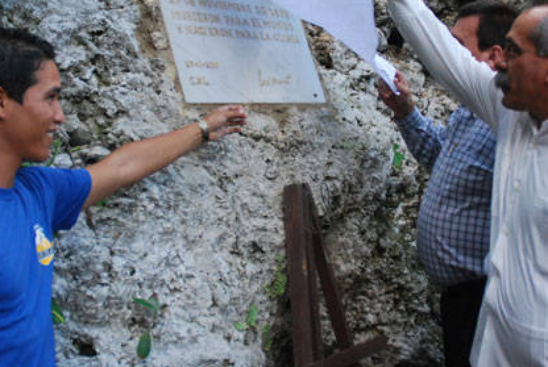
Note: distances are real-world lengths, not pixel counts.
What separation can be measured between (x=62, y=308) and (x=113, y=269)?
20cm

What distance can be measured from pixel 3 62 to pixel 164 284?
3.33ft

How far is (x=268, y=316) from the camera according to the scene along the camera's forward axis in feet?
8.73

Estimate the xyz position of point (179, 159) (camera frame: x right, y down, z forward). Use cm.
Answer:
(-37, -9, 254)

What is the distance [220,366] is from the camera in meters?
2.34

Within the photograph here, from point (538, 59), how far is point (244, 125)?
1.27m

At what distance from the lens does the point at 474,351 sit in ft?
6.99

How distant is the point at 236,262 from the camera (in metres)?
2.59

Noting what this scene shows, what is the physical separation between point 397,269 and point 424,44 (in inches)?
51.7

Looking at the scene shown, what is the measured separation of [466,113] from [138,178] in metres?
1.40

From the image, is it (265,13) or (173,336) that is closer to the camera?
(173,336)

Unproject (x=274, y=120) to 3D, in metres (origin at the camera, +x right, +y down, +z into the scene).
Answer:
(0.00, -0.29, 2.90)

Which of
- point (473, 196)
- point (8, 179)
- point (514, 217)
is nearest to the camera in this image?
point (8, 179)

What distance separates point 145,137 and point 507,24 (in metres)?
1.62

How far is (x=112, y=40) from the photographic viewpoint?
254 centimetres

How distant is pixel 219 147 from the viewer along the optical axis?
8.74 feet

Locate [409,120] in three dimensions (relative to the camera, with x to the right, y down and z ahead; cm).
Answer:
(62, -29, 293)

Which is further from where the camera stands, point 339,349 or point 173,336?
point 339,349

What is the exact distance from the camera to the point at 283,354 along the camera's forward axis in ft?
10.3

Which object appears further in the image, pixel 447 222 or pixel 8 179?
pixel 447 222

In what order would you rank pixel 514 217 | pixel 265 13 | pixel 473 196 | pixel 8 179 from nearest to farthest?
1. pixel 8 179
2. pixel 514 217
3. pixel 473 196
4. pixel 265 13

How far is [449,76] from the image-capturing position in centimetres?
239

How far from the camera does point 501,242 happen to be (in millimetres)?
1971
